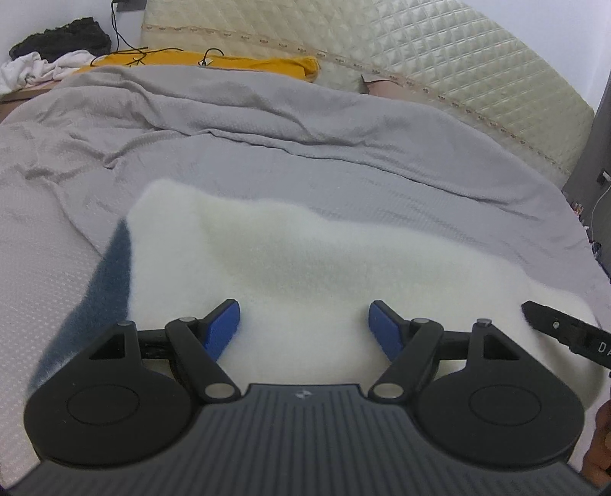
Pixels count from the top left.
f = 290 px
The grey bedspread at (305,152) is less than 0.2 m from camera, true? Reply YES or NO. NO.
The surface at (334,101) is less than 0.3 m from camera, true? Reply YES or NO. NO.
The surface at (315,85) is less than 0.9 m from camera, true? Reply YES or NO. YES.
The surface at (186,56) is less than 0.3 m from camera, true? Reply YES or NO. NO.
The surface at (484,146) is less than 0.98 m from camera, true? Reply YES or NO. YES.
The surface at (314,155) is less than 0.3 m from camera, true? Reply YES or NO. NO.
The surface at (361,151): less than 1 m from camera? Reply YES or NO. YES.
